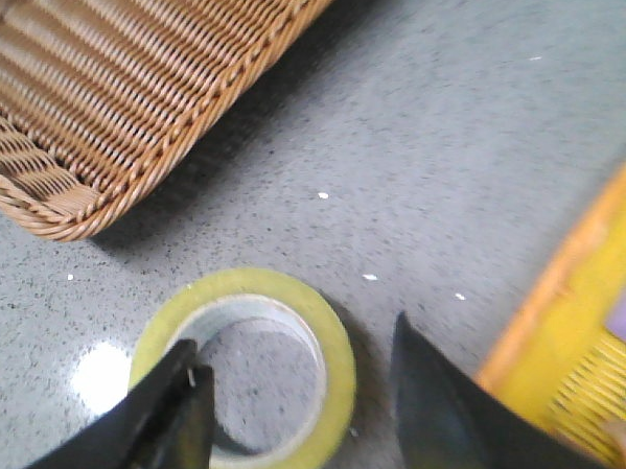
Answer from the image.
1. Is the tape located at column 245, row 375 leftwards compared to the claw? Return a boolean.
true
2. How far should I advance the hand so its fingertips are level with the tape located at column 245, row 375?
15.0cm
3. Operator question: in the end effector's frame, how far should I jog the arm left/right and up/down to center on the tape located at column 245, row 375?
2.9cm left, 11.0cm down
